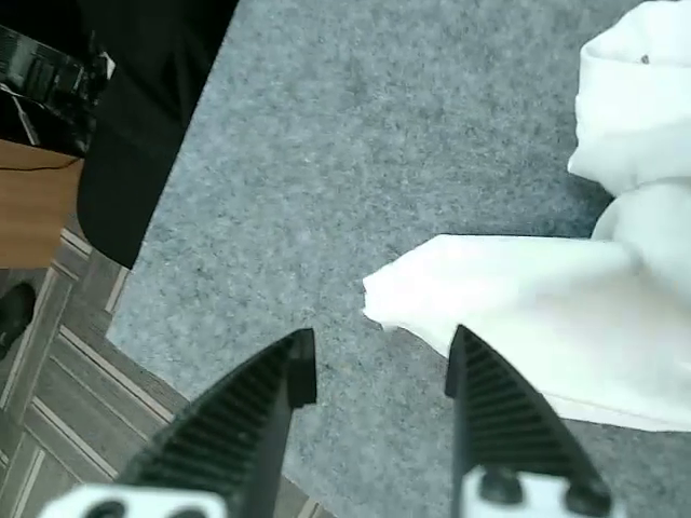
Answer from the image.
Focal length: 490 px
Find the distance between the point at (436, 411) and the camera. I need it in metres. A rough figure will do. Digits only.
0.27
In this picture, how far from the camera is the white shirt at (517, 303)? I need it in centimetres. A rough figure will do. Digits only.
21
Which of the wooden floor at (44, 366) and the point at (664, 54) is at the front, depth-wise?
point at (664, 54)
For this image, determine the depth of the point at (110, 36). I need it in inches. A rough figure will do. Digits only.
20
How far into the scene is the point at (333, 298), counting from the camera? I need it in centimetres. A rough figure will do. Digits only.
29
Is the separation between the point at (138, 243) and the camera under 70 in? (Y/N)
Y.
